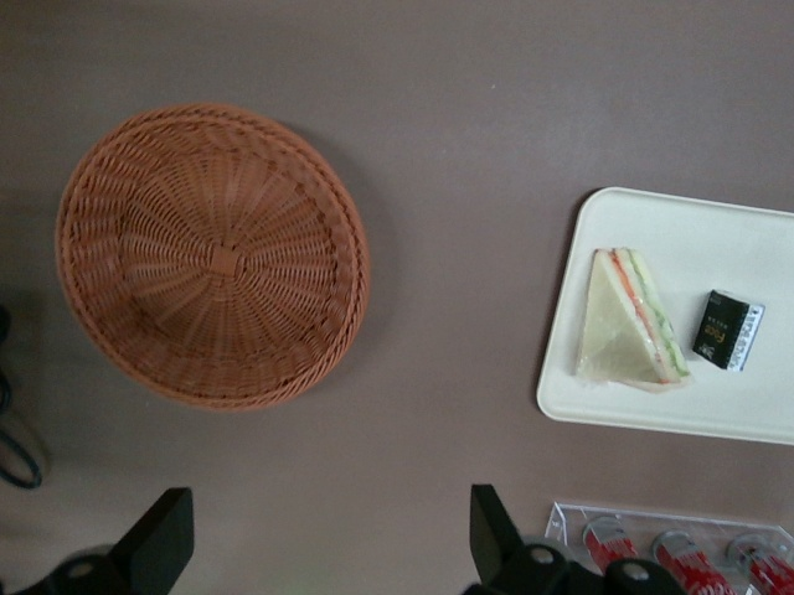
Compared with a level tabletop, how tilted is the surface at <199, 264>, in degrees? 2 deg.
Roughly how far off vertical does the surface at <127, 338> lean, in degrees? 32 deg.
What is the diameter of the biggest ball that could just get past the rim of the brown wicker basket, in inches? 10.7 inches.
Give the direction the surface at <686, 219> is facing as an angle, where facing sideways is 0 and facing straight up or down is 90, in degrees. 89 deg.
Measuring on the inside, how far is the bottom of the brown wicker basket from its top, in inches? 1.8 inches.
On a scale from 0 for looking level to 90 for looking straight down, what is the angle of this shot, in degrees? 74 deg.
